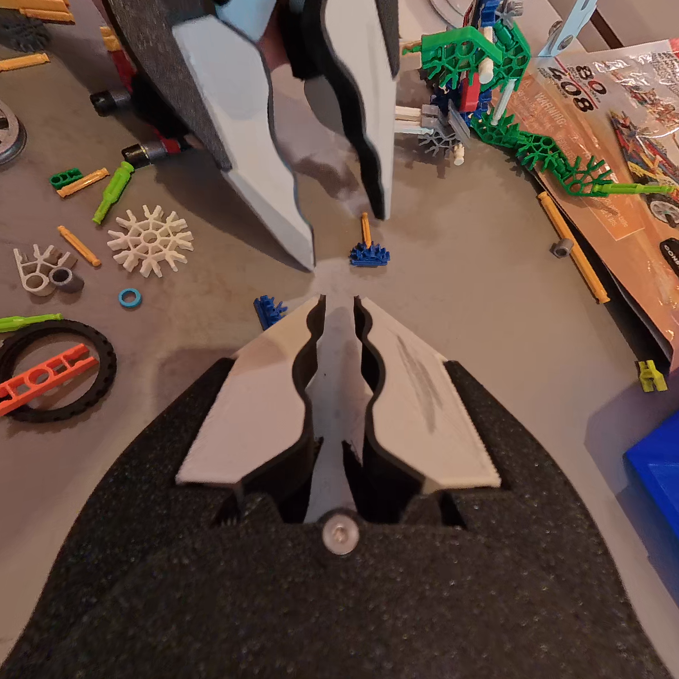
depth order point (67, 553) vs point (293, 289) - farther = Point (293, 289).
point-to-point distance point (20, 237)–point (182, 387) = 4.2 inches.
foreground pick, point (343, 316) vs point (277, 210) = Point (277, 210).
